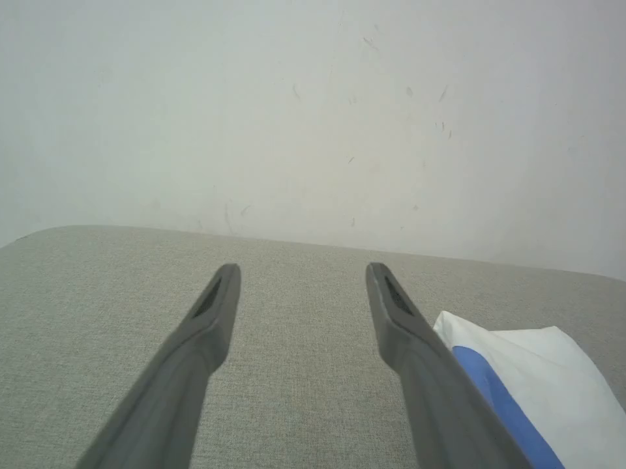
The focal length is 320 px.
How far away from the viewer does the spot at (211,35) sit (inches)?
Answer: Looks like 20.6 in.
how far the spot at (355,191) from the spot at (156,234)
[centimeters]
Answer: Estimated: 37.1 cm.
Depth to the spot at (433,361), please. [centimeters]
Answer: I'd estimate 6.8 cm.
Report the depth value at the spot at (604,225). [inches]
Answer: Roughly 27.8 in.
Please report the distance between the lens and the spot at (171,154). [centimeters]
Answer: It's about 60.5 cm away.
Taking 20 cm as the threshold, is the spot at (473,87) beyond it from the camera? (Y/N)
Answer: Y.
